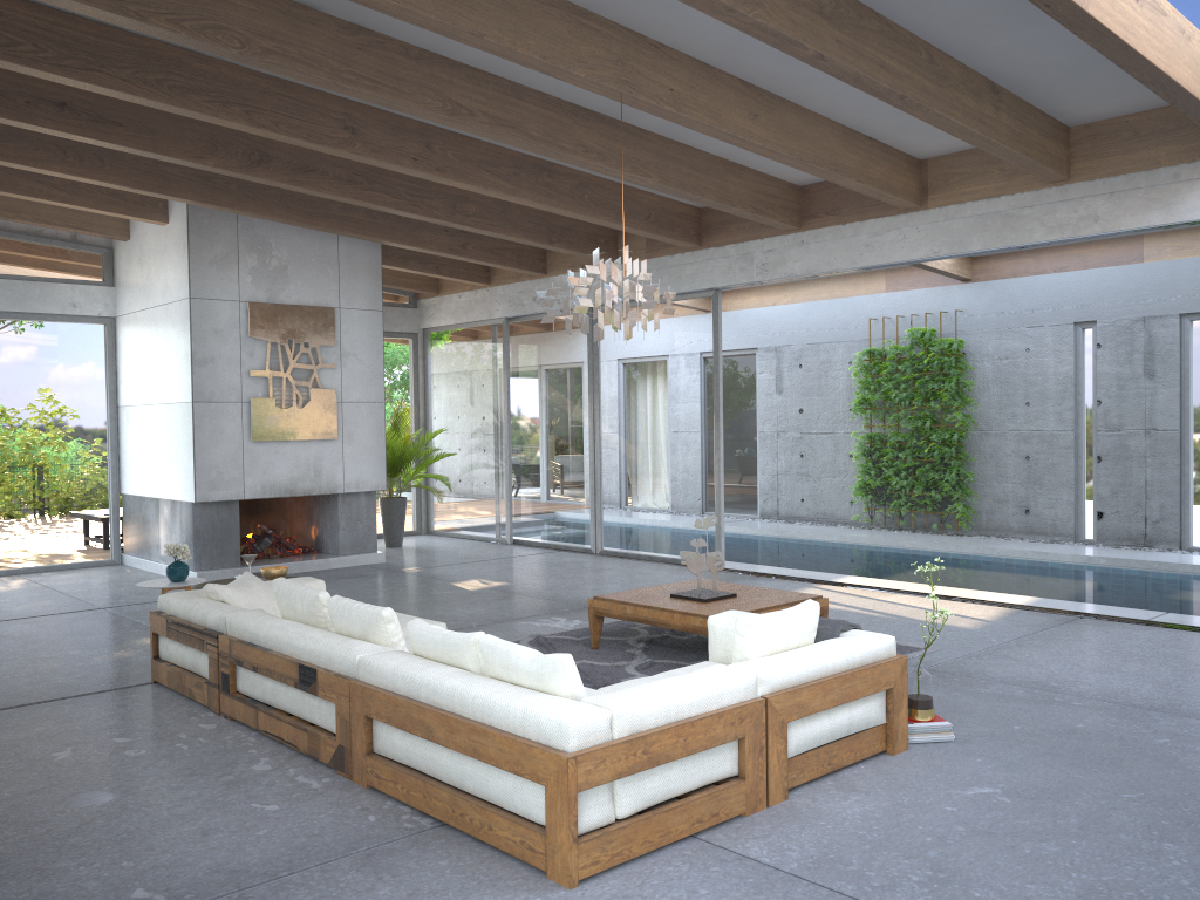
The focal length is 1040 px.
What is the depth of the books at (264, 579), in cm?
704.5
